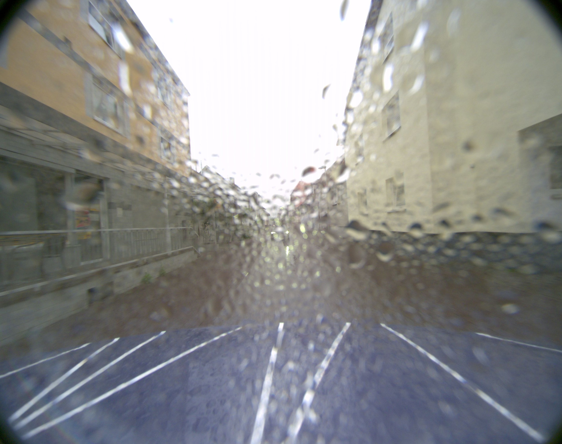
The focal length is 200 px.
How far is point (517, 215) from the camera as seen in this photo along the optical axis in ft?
14.3

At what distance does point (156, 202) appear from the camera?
8.56m

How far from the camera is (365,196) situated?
10679 mm

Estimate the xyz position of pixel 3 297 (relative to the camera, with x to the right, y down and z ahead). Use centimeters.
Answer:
(-470, 123, 333)

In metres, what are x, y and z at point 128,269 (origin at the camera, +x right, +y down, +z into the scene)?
(-3.78, 1.11, 4.86)

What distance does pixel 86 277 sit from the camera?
14.8 ft

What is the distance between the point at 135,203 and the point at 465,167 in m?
10.6

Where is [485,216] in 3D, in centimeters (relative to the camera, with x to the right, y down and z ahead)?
(523, -20, 509)

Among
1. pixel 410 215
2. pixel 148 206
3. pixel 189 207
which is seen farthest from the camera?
pixel 189 207

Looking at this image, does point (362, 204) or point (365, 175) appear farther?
point (362, 204)

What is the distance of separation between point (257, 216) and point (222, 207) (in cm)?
3338

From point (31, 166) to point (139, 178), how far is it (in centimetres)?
242

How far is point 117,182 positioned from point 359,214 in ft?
34.6

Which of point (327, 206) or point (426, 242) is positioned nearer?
point (426, 242)

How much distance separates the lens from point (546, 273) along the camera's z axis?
13.9 ft

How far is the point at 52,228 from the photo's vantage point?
4.85 m

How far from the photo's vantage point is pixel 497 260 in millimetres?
4988

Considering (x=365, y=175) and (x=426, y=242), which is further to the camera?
(x=365, y=175)

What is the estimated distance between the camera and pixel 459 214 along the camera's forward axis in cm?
527

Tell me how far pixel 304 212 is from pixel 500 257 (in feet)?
92.0

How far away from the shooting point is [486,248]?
5.23 meters

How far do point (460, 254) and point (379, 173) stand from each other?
4085 millimetres

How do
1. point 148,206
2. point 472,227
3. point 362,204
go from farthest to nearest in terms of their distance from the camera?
1. point 362,204
2. point 148,206
3. point 472,227
